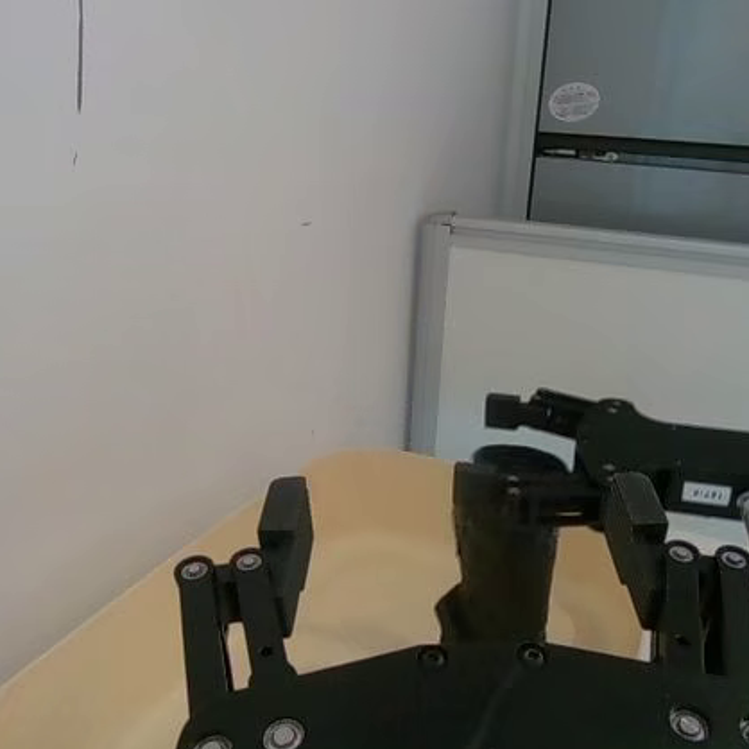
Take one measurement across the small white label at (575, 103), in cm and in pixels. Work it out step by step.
Actual size ≈ 7.0 cm
Endpoints: (549, 103), (599, 103)
Size in the image = 599 − 549 = 50 px
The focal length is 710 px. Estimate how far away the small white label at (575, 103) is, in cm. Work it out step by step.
Distance from the camera = focal length × actual size ÷ size in the image = 710 × 7.0 ÷ 50 = 99.4 cm
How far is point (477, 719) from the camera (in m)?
0.11
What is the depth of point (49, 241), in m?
0.36
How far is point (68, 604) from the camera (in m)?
0.42
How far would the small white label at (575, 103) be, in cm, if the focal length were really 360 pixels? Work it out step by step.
Distance from the camera = focal length × actual size ÷ size in the image = 360 × 7.0 ÷ 50 = 50.4 cm
